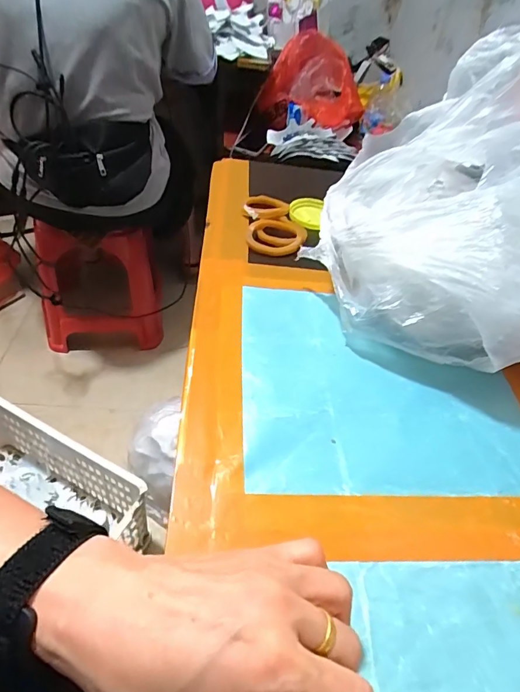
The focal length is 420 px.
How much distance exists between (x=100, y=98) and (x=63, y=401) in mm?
804

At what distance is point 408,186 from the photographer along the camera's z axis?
0.45 meters

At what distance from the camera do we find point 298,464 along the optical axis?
0.985 ft

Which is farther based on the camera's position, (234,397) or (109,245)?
(109,245)

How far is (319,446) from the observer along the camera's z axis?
12.32 inches

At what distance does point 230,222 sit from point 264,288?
141 millimetres

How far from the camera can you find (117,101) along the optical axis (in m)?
0.78

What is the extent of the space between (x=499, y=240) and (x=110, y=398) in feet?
3.62

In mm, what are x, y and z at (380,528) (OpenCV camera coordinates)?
(79, 120, 274)

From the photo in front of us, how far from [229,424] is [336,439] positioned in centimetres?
8.2

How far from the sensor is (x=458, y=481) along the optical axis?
1.002 feet

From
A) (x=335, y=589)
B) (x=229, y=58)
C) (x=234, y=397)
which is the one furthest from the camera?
(x=229, y=58)

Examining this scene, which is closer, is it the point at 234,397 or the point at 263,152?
the point at 234,397

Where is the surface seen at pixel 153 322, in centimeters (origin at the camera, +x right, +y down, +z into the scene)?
(-32.5, -7.0, 127.5)

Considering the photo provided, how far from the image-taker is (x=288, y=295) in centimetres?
44.1

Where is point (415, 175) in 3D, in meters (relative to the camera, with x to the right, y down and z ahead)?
(0.163, -0.178, 0.438)

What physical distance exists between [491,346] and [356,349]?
0.11 metres

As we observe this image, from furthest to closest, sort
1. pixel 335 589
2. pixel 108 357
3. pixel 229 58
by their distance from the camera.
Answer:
pixel 108 357
pixel 229 58
pixel 335 589

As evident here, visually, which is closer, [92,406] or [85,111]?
[85,111]

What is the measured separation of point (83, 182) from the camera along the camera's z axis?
856mm

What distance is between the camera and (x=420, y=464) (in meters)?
0.31

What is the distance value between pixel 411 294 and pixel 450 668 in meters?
0.25

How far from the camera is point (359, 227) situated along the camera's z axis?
1.147ft
